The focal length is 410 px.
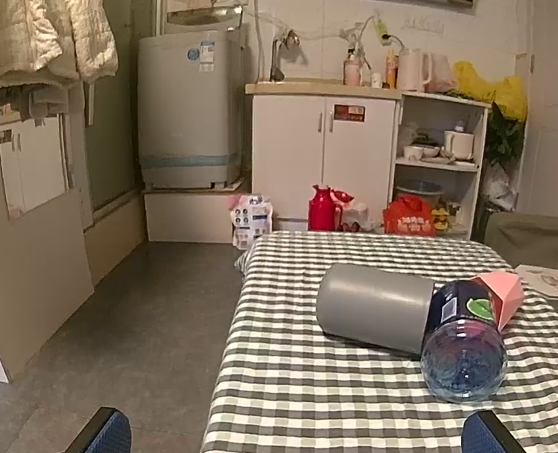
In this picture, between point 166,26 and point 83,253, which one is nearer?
point 83,253

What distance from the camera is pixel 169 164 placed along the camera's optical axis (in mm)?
1984

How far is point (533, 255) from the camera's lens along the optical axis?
1050 millimetres

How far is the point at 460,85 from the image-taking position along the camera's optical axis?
1.998 meters

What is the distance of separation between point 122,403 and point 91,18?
1071 mm

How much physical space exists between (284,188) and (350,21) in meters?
1.085

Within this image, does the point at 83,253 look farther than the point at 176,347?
Yes

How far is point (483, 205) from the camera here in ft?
7.142

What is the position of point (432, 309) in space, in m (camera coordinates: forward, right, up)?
(0.343, 0.139, -0.072)

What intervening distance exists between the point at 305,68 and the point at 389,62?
482 mm

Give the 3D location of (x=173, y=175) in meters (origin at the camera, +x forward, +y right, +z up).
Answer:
(1.998, -0.529, 0.268)

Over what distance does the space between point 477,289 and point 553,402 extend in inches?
5.09

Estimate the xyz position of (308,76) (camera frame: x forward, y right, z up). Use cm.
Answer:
(225.3, 16.3, 88.5)

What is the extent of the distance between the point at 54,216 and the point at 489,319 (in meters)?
1.379

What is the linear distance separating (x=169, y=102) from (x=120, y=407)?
1439 mm

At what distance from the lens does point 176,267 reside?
5.845 feet

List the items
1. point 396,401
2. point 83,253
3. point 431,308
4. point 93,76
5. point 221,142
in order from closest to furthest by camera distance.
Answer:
point 396,401 < point 431,308 < point 93,76 < point 83,253 < point 221,142

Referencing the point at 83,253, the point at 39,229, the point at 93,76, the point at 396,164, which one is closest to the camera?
the point at 93,76

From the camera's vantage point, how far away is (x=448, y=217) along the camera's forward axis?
6.900 feet

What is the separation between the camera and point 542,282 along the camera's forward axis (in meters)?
0.944

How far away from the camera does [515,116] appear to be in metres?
1.902

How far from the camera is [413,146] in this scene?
2082mm

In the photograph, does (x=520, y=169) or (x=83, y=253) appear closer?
(x=83, y=253)
